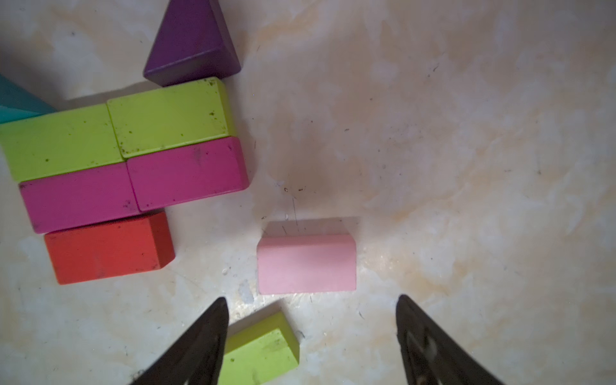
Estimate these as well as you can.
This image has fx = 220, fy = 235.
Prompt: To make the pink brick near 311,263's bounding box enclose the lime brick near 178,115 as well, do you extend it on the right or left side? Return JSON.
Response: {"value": "left"}

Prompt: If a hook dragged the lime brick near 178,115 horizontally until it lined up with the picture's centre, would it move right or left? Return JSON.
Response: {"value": "right"}

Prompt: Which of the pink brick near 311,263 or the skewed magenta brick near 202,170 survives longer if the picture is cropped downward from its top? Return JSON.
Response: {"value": "the pink brick"}

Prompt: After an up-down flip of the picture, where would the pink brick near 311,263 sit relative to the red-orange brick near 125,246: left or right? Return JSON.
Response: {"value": "right"}

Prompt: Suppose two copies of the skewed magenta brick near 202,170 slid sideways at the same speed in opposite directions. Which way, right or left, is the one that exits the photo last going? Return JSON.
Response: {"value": "right"}

